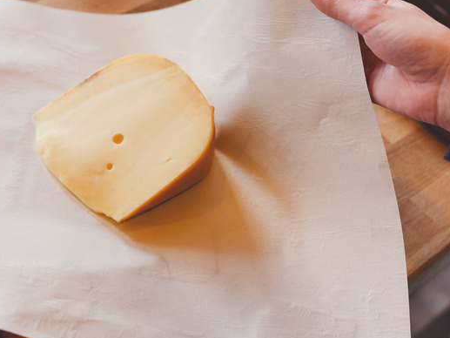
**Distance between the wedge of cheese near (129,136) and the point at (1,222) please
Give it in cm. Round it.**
11 centimeters

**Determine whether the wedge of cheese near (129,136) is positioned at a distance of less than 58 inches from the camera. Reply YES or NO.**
YES

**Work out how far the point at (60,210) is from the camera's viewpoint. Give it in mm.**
571 millimeters

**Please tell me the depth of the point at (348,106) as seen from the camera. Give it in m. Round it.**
0.59 meters

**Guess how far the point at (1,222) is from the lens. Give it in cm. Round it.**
55 centimeters

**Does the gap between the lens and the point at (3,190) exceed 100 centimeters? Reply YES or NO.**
NO

